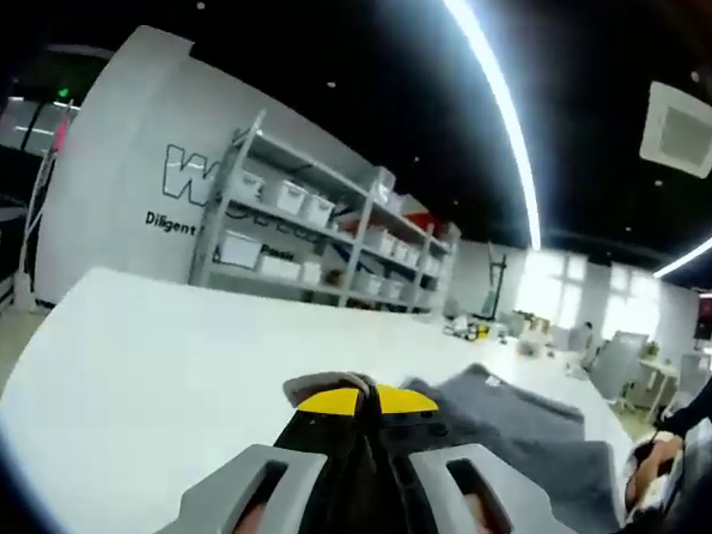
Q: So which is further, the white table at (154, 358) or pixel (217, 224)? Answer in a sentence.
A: Of the pair the white table at (154, 358) and pixel (217, 224), the one farther out is pixel (217, 224).
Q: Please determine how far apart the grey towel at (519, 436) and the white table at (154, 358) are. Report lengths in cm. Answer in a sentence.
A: The vector from the grey towel at (519, 436) to the white table at (154, 358) has a length of 55 centimetres.
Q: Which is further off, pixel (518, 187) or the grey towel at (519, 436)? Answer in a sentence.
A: Between pixel (518, 187) and the grey towel at (519, 436), the one lying at greater depth is pixel (518, 187).
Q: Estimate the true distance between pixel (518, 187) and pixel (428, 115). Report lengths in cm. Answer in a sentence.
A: Pixel (518, 187) and pixel (428, 115) sit about 193 centimetres from each other.
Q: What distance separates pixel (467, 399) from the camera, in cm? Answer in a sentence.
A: In camera coordinates, pixel (467, 399) has a depth of 41 centimetres.
